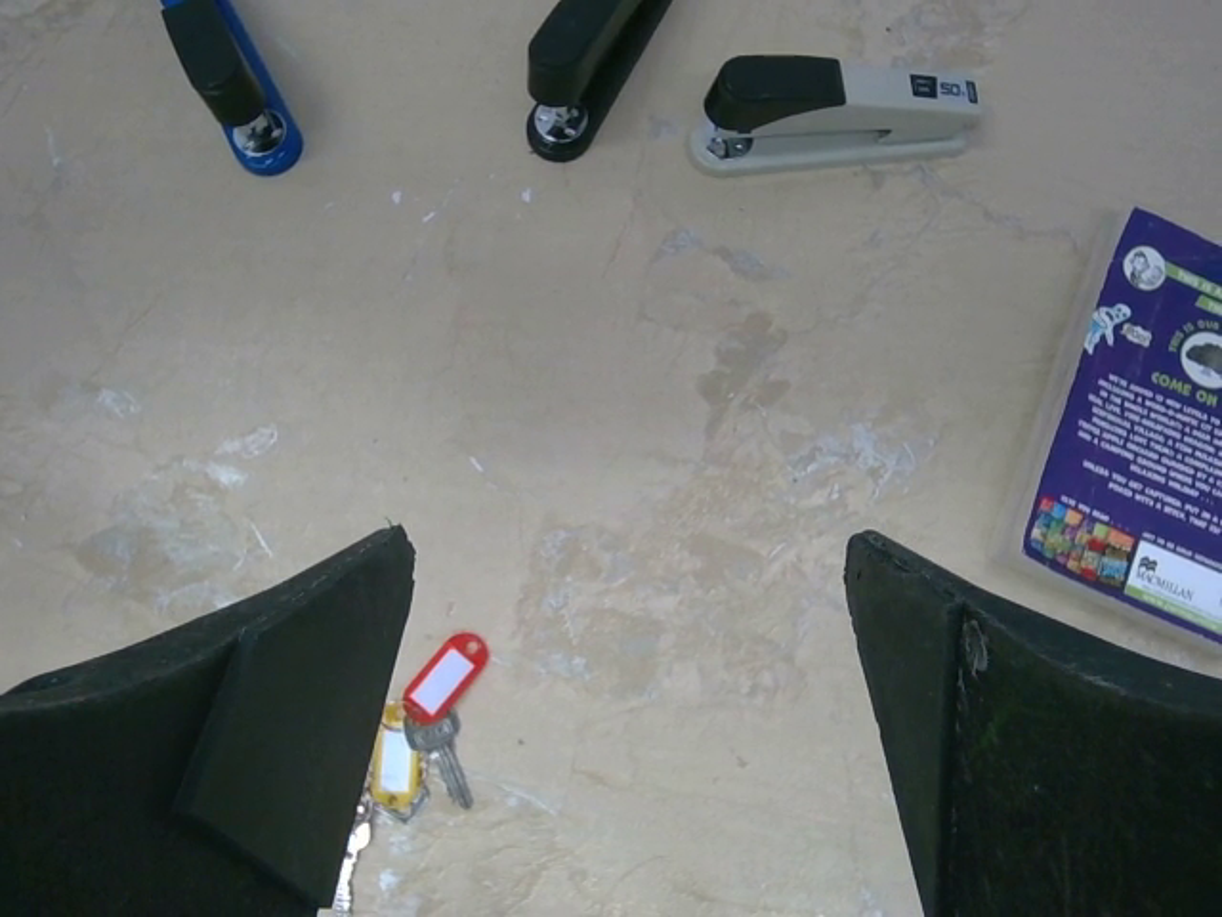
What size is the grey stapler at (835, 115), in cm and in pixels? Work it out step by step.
Actual span ~ 14.7 cm
Edge pixels: (707, 115), (980, 115)
Apparent span = 980 - 707 = 273 px
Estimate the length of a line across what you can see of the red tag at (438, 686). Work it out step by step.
Actual span ~ 4.9 cm
Edge pixels: (411, 719), (479, 638)
Apparent span = sqrt((479 - 411)**2 + (719 - 638)**2) = 106 px
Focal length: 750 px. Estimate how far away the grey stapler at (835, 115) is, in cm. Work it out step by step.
Distance = focal length * actual span / apparent span = 750 * 14.7 / 273 = 40.4 cm
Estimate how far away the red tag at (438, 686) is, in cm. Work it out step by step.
Distance = focal length * actual span / apparent span = 750 * 4.9 / 106 = 34.7 cm
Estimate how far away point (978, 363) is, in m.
0.398
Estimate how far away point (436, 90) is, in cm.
42.4
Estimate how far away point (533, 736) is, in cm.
36.2
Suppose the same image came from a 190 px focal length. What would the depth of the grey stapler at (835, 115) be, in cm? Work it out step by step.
Distance = focal length * actual span / apparent span = 190 * 14.7 / 273 = 10.2 cm
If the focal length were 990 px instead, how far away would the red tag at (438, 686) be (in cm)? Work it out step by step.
Distance = focal length * actual span / apparent span = 990 * 4.9 / 106 = 45.8 cm
